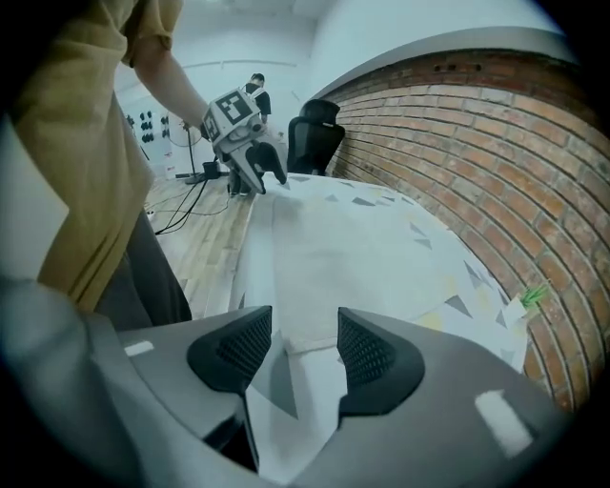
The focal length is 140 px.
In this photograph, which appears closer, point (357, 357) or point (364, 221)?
point (357, 357)

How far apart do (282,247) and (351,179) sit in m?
0.988

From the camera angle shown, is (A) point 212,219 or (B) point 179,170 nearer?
(A) point 212,219

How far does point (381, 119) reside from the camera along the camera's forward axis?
0.637 metres

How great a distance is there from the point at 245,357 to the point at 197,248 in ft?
4.256

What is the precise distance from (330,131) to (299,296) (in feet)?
3.843

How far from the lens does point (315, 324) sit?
0.128m

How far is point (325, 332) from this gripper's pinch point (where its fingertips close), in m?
0.049

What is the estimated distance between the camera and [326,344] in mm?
114

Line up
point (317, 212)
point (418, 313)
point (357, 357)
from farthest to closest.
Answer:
point (317, 212) → point (418, 313) → point (357, 357)

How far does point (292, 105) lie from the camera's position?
1.936 metres

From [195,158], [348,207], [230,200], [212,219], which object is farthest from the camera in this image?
[195,158]

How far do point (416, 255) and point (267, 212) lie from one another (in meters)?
0.315

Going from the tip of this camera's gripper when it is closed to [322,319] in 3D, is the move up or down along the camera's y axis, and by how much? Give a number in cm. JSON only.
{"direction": "down", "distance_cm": 3.0}

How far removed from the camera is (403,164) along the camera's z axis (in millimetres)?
557

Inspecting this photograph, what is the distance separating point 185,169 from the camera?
2058 mm

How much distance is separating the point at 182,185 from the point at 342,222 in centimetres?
289.3

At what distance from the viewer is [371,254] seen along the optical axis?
0.225 metres

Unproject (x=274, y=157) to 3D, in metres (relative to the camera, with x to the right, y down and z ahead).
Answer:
(-0.064, -0.165, 0.266)

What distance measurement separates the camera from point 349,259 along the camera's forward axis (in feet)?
0.686

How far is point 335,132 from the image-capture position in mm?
951

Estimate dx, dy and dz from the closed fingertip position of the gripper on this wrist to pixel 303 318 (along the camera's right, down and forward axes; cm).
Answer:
(0.4, 2.7, 2.5)

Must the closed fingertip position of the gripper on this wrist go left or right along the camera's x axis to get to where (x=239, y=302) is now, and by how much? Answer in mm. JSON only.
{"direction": "left", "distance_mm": 66}

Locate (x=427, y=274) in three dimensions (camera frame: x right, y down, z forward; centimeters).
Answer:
(21.6, 6.5, 20.6)

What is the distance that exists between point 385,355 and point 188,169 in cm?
330.2

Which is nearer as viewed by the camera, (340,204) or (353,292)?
(353,292)

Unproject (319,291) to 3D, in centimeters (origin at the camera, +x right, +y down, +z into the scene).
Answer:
(1.6, 6.1, 15.9)
